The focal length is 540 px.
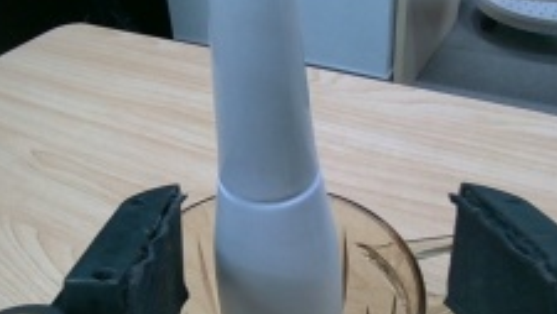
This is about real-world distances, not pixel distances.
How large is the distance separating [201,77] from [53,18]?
116.9cm

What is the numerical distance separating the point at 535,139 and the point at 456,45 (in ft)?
4.531

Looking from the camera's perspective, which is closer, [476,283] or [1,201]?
[476,283]

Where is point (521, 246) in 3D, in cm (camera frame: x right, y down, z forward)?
(3.7, 1.4, 8.1)

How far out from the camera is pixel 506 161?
320 millimetres

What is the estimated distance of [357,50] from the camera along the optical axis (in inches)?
55.52

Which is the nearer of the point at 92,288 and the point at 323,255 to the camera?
the point at 92,288

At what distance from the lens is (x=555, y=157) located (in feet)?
1.054

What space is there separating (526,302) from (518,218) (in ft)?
0.048

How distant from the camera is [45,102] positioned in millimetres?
423

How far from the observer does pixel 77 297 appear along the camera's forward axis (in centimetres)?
6.9

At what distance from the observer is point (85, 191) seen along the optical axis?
1.077 ft

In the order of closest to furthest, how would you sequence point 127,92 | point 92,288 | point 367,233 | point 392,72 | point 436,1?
point 92,288 → point 367,233 → point 127,92 → point 392,72 → point 436,1

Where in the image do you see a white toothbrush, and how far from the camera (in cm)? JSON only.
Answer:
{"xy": [271, 216], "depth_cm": 9.5}

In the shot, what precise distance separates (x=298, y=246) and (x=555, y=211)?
0.798 ft

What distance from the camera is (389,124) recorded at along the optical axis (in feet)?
1.180

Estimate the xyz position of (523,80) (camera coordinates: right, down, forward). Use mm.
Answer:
(648, -201, 1441)

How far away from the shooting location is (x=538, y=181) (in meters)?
0.305
